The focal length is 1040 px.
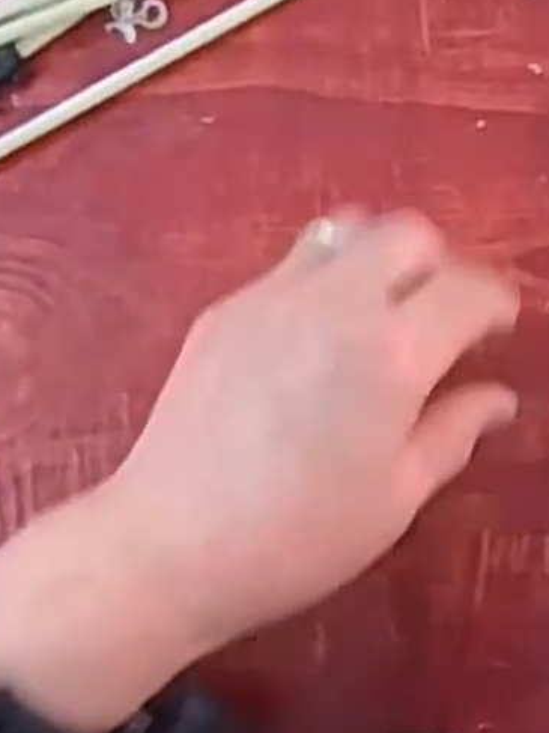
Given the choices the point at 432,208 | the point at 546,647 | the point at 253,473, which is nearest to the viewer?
the point at 253,473

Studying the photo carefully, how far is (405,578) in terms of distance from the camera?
0.349 meters

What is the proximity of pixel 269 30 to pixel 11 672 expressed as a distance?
0.252 meters

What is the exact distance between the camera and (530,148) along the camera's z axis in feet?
1.225

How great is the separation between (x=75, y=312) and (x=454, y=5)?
177mm

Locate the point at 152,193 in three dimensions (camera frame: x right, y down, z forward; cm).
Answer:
(-4.3, -6.1, 38.7)

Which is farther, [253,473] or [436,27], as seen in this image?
[436,27]

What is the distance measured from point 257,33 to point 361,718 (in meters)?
0.248

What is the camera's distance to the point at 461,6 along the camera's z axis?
0.387 m

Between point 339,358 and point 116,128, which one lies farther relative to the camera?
point 116,128

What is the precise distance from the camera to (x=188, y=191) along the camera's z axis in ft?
1.264

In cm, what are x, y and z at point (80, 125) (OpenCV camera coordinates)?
(-6.9, -8.7, 39.6)

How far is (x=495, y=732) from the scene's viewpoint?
334mm

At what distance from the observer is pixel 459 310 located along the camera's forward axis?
0.938ft

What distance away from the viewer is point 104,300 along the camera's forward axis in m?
0.381

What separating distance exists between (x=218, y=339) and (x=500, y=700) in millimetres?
159

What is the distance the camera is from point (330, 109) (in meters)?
0.383

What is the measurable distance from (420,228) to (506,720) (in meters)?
0.165

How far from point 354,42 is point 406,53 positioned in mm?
20

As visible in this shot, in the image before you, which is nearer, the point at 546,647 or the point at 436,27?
the point at 546,647

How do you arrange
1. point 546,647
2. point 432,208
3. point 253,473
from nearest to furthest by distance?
point 253,473 → point 546,647 → point 432,208

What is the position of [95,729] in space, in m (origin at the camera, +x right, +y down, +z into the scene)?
(-0.045, 0.091, 0.258)

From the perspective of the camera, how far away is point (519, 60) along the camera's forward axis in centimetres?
38.1
